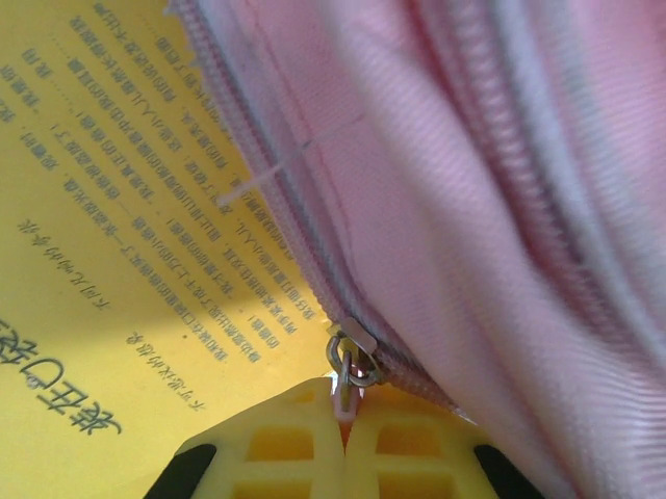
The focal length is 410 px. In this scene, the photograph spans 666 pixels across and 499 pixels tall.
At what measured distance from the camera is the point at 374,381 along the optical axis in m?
0.083

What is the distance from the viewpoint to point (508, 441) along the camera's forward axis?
0.064 meters

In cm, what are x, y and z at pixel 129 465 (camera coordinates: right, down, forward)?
(-6.2, 6.6, 12.4)

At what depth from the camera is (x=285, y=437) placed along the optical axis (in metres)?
0.072

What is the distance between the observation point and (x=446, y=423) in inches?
2.74

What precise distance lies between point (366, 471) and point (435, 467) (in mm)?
10

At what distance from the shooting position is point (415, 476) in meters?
0.058

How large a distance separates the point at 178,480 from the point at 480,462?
0.043 meters

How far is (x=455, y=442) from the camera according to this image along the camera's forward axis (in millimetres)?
64

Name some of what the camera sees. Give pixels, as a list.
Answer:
- yellow-orange book (125, 208)

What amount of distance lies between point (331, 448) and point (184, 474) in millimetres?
22

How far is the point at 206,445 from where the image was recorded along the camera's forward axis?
0.064 meters

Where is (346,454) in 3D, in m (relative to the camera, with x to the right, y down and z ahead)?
(0.002, 0.031, 0.061)

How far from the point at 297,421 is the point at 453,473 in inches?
1.08

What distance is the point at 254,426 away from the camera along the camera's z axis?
2.77 inches
